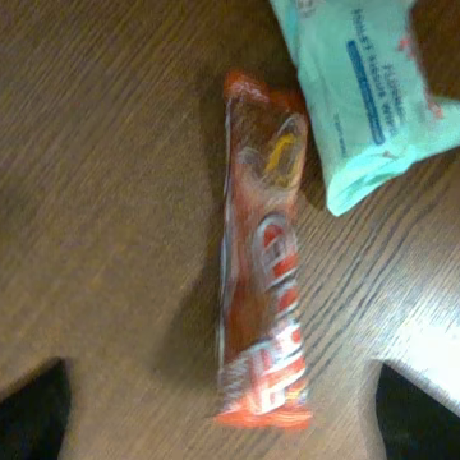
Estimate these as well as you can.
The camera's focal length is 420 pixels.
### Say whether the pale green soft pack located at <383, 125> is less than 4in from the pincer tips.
no

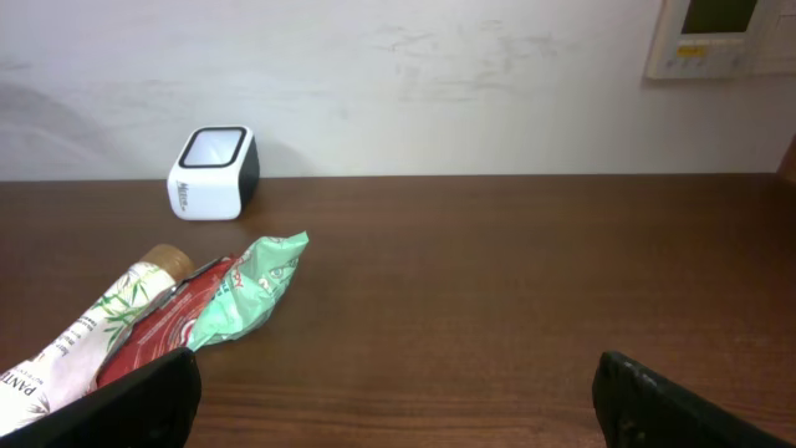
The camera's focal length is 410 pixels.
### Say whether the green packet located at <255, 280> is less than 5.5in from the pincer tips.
no

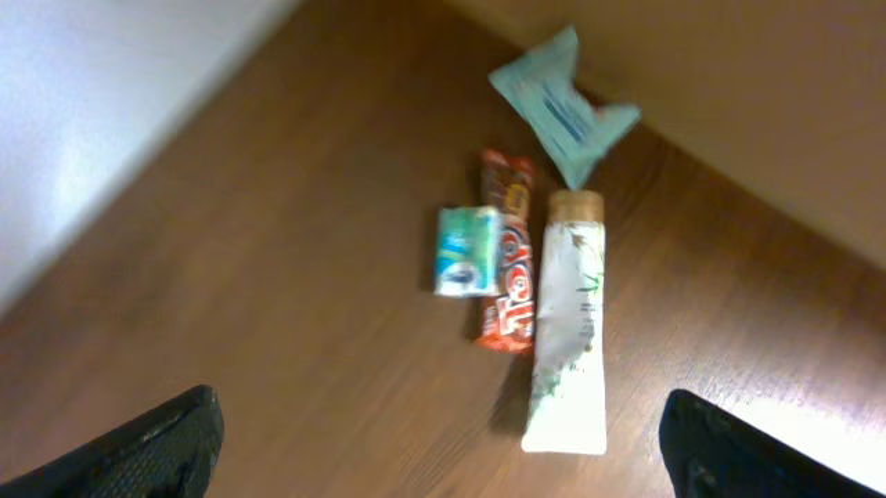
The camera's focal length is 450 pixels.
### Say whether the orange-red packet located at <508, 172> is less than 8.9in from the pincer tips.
no

